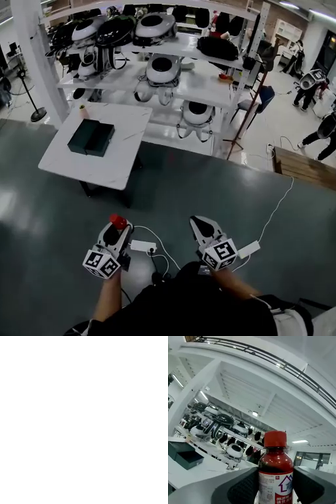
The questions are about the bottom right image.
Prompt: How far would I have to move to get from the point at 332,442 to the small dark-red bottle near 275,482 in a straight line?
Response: 4.26 m

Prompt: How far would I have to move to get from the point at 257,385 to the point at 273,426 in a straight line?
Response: 1.41 m

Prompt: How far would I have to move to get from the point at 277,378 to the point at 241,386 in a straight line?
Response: 1.40 m

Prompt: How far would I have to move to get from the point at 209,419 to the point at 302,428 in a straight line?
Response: 3.15 m

